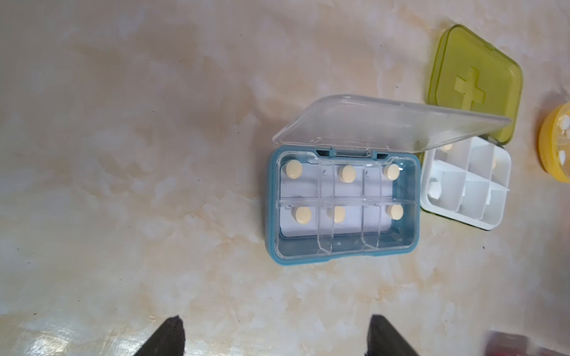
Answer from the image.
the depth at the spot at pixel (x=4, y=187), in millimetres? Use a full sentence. The camera sees the spot at pixel (x=4, y=187) at a depth of 123 millimetres.
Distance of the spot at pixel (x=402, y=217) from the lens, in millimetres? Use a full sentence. The spot at pixel (x=402, y=217) has a depth from the camera of 206 millimetres.
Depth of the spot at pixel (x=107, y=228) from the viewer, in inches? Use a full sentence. The range from the camera to the spot at pixel (x=107, y=228) is 5.5 inches.
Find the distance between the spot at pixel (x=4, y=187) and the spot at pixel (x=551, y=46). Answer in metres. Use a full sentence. The Euclidean distance from the spot at pixel (x=4, y=187) to the spot at pixel (x=551, y=46) measures 0.448 metres.
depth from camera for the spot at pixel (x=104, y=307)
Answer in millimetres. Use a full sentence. The spot at pixel (x=104, y=307) has a depth from the camera of 140 millimetres.
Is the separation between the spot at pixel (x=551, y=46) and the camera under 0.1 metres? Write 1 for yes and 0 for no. 0
